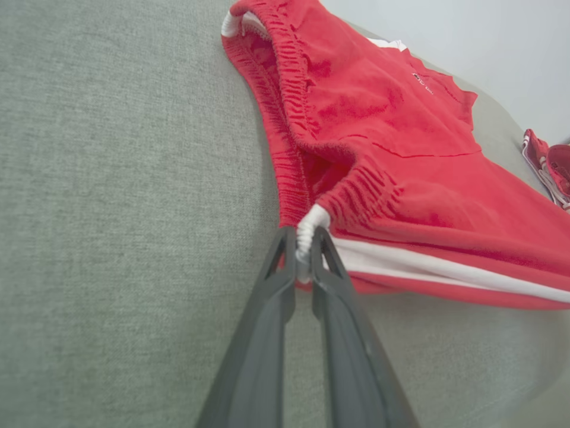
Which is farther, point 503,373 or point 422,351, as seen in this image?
point 503,373

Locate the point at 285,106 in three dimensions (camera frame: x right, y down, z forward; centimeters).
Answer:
(0.1, -6.3, 16.8)

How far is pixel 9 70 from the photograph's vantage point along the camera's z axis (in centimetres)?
12.8

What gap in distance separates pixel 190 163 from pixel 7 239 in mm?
78

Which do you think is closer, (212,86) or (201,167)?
(201,167)

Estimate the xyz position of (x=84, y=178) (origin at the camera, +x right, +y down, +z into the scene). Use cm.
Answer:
(-8.5, -1.5, 12.2)

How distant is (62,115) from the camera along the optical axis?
129 mm

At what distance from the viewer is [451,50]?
26.88 inches

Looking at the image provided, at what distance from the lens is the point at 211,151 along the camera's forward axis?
156 mm

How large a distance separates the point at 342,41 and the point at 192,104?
0.12 m

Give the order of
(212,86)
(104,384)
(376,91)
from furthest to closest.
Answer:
(376,91) → (212,86) → (104,384)

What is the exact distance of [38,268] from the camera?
0.10 m

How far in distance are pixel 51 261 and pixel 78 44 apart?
0.12 meters

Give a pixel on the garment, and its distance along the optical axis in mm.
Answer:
(387, 149), 199 mm

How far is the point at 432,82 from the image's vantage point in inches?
12.74

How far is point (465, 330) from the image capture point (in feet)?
0.62

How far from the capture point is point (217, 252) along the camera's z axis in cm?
13.4

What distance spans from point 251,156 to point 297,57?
0.221 ft
